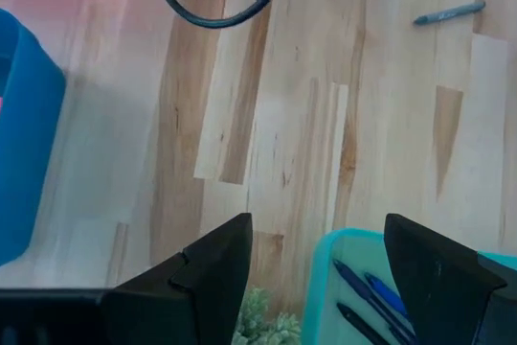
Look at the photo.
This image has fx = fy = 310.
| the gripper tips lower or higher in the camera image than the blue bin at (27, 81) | lower |
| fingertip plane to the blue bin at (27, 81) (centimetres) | 12.9 |
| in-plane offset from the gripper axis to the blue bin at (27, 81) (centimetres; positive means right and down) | (-20.0, -4.3) |
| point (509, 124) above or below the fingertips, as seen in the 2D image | above |
